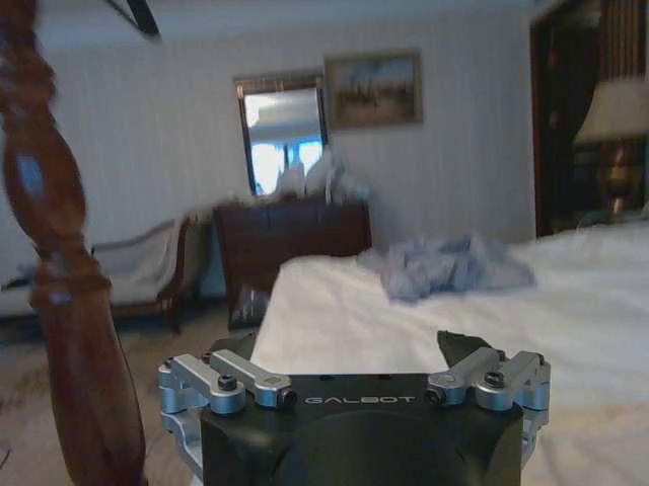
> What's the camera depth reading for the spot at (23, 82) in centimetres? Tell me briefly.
Maybe 45 cm.
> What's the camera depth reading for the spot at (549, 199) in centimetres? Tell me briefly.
Maybe 344 cm.
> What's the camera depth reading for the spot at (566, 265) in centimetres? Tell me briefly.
Maybe 123 cm.
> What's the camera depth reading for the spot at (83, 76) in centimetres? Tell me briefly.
Maybe 329 cm.
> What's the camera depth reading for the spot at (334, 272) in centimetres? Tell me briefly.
Maybe 139 cm.
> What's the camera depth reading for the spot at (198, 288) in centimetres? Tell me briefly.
Maybe 354 cm.
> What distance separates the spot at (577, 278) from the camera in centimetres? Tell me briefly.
Close to 104 cm.
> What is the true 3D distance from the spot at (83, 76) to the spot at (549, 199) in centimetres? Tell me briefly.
Somewhere around 408 cm.
